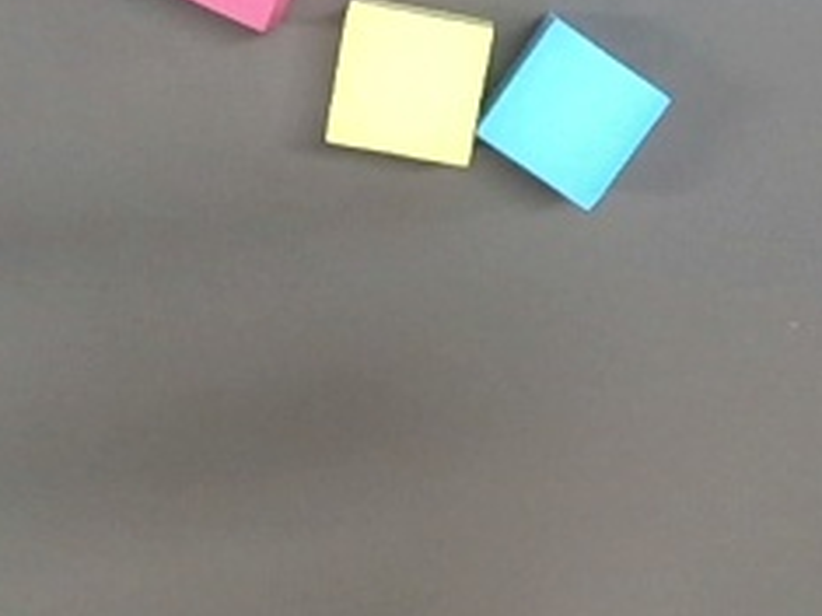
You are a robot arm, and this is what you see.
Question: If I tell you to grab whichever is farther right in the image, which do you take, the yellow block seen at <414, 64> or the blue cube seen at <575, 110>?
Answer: the blue cube

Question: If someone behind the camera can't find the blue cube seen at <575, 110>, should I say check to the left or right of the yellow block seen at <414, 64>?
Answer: right

